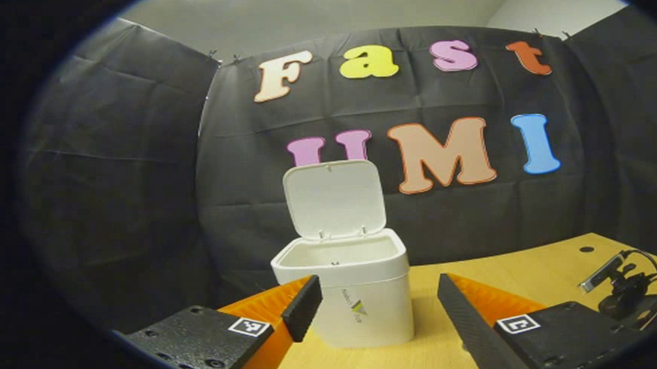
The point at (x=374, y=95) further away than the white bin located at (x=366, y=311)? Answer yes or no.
Yes
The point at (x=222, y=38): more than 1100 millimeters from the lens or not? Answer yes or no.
Yes
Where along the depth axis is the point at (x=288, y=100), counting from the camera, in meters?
The depth is 0.872 meters.
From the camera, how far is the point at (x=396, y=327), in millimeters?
Looks like 334 millimeters.
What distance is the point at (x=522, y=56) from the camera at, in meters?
0.562 meters from the camera.
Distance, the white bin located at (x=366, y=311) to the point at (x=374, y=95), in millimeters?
The distance is about 746 millimeters.
